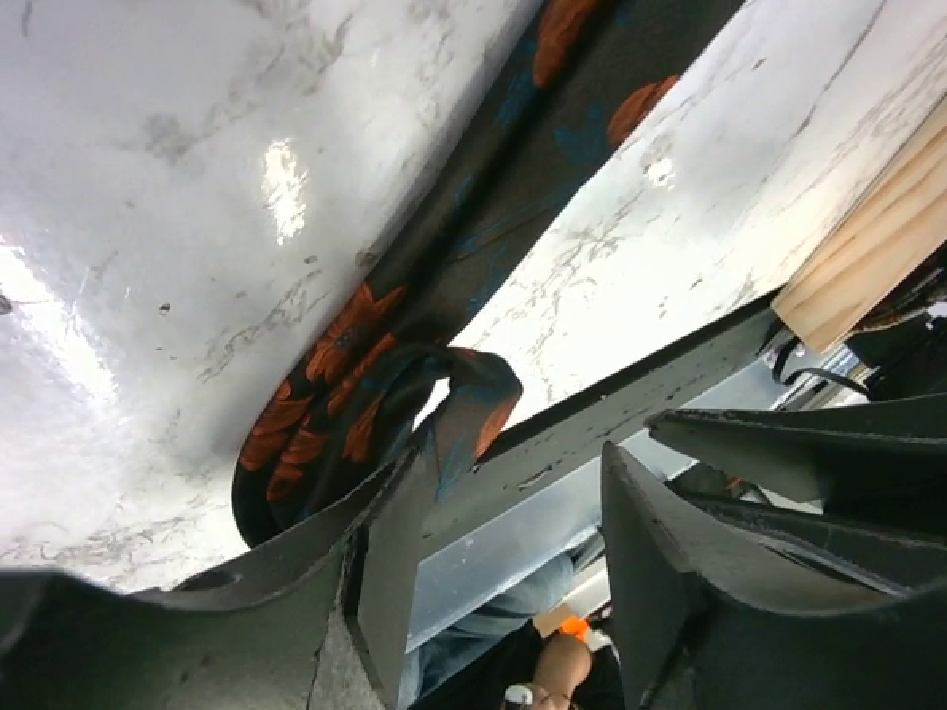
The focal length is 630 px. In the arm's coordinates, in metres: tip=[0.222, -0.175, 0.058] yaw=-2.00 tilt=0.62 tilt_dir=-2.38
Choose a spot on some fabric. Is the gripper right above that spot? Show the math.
Fabric: at (596, 59)
Where the gripper would land: (468, 393)
Offset right in the picture ≈ 0.048 m
Offset up in the picture ≈ 0.061 m
Picture right, in the arm's axes = (cos(yaw), sin(yaw)) = (cos(-2.00), sin(-2.00)) = (-0.416, -0.909)
Picture up, in the arm's axes = (-sin(yaw), cos(yaw)) = (0.909, -0.416)
Move = offset right * picture right + offset up * picture up = 0.048 * (-0.416, -0.909) + 0.061 * (0.909, -0.416) = (0.035, -0.069) m
New position = tip + move = (0.222, -0.175) + (0.035, -0.069) = (0.257, -0.244) m
Length of the move = sqrt(0.035^2 + (-0.069)^2) = 0.077 m
Lined up (within 0.02 m)? 0.077 >= 0.02, so no
